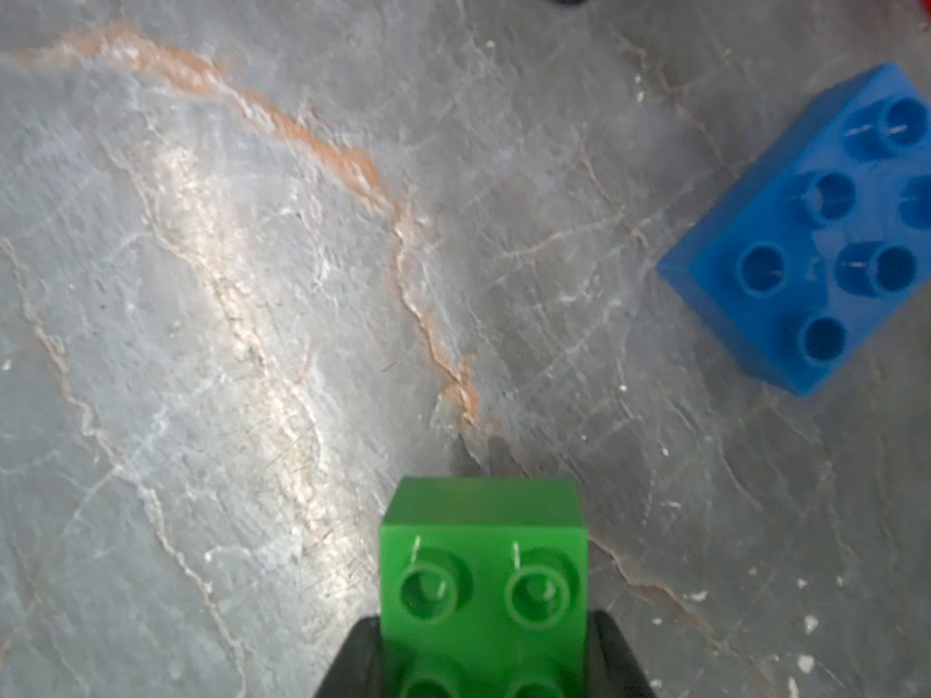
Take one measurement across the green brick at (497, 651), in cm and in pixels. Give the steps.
Physical size ≈ 2.9 cm
Edge pixels: (385, 651), (583, 651)
Size in the image = 583 - 385 = 198 px
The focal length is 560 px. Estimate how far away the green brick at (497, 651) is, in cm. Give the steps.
Depth = focal length * physical size / size in the image = 560 * 2.9 / 198 = 8.2 cm
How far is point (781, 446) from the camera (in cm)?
12.3
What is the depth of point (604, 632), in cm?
8.7
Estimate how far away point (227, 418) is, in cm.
12.1
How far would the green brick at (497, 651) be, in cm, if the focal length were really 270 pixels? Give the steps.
Depth = focal length * physical size / size in the image = 270 * 2.9 / 198 = 4.0 cm
